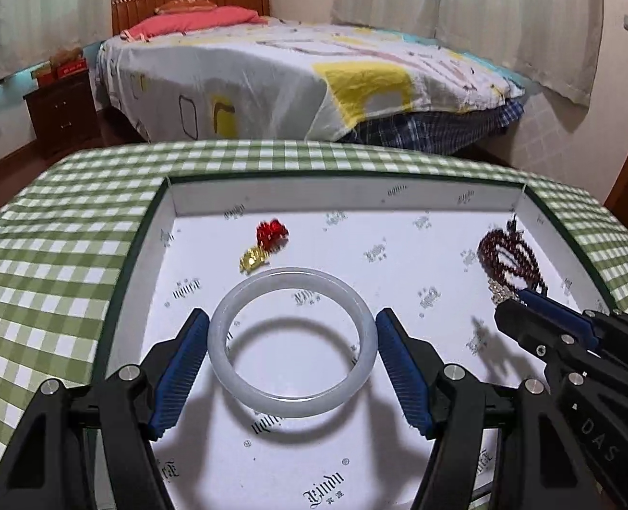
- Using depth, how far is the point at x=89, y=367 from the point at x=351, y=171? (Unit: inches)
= 8.8
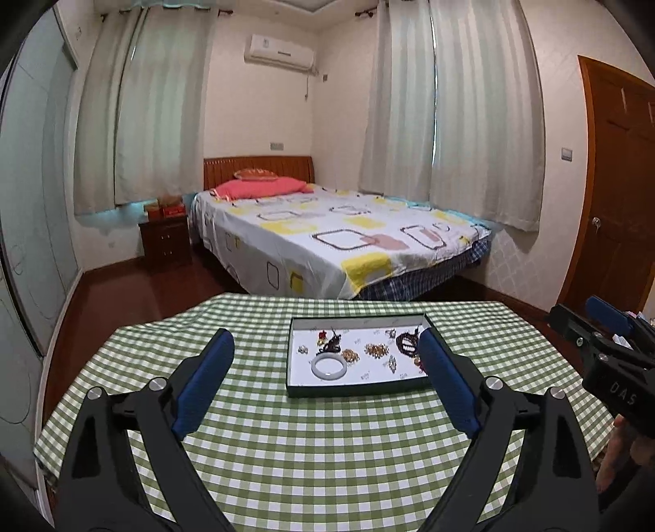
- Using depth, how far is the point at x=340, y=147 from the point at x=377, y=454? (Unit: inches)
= 113.1
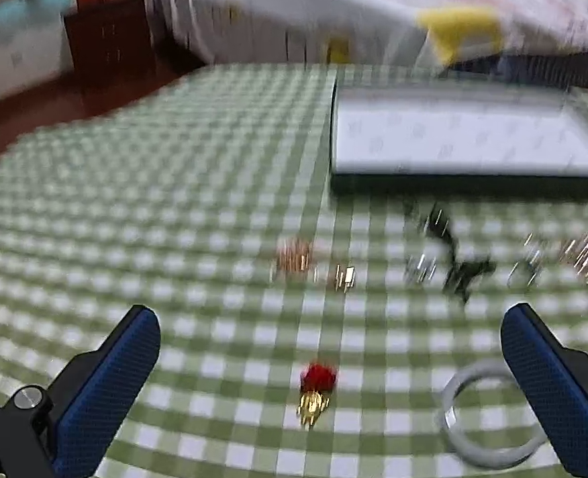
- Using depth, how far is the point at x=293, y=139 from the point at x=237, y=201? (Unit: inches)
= 4.8
